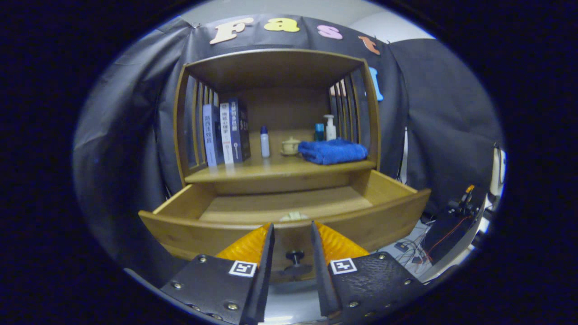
In the actual world, the folded blue towel at x=333, y=150 is how far from the small white bottle at x=265, y=141?
1: 4.6 inches
2: 7.4 inches
3: 11.7 inches
3

Where along the depth axis is the countertop at x=271, y=170, counting from the camera?
1: 28.5 inches
2: 14.7 inches
2

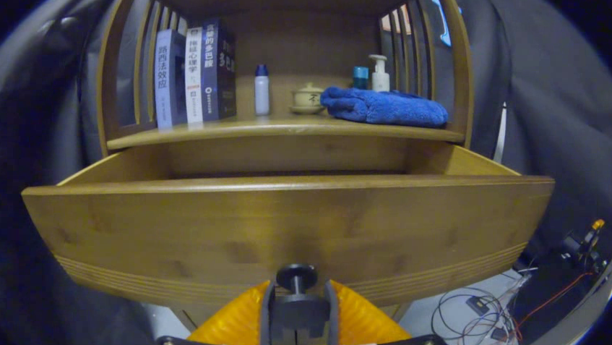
In the actual world, the wooden drawer at x=282, y=231 is how far from the pump bottle at x=379, y=74?
1: 69.8 inches
2: 46.8 inches
3: 21.0 inches
4: 31.3 inches
3

Where along the depth axis is the wooden drawer at x=282, y=231, counting from the camera?
1: 9.0 inches
2: 5.8 inches
2

